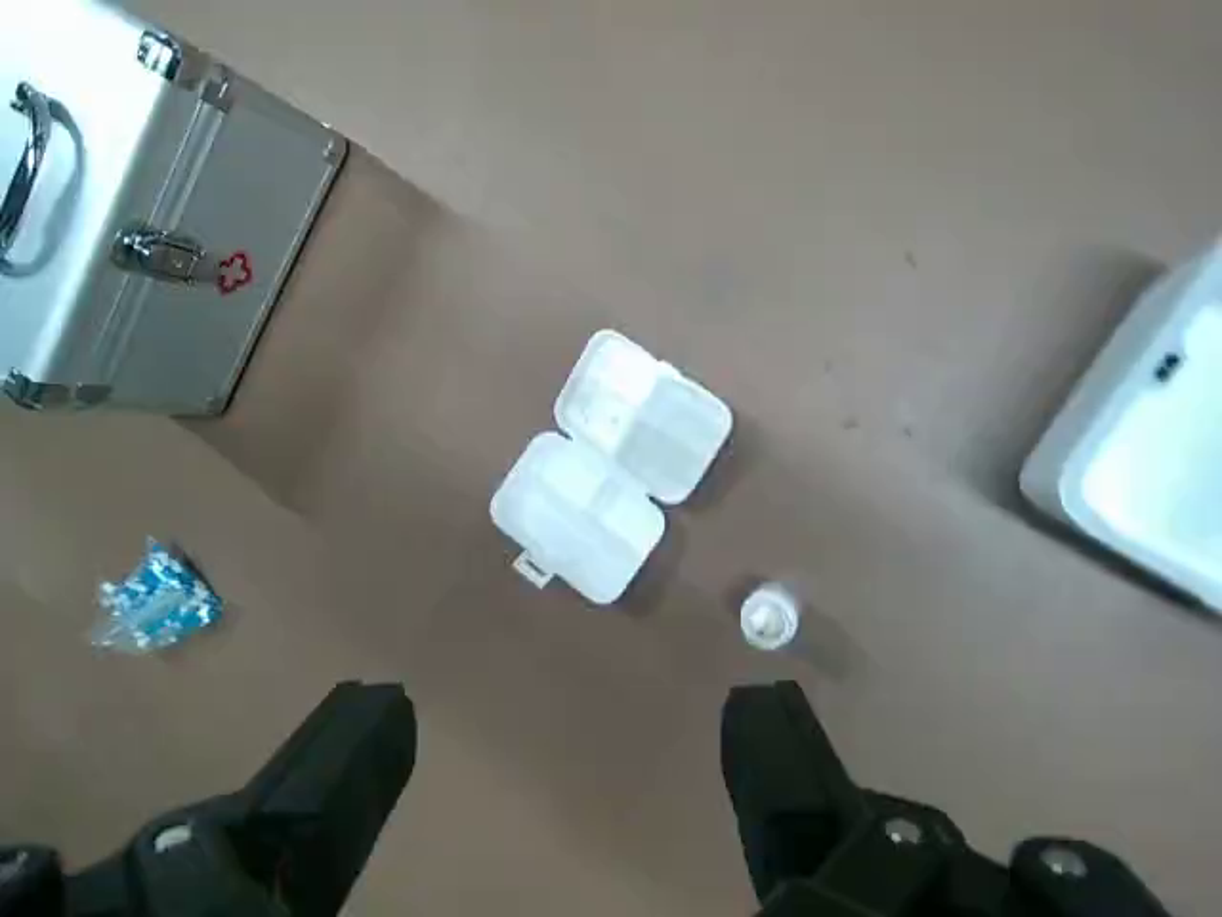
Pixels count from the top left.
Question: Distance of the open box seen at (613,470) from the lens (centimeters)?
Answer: 48.5

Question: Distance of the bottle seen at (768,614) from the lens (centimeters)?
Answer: 42.7

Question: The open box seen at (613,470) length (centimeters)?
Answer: 16.3

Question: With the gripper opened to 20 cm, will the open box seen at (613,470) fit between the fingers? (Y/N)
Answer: Y

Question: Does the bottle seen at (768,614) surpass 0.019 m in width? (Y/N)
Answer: Y

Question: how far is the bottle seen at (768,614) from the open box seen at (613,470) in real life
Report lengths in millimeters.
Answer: 135

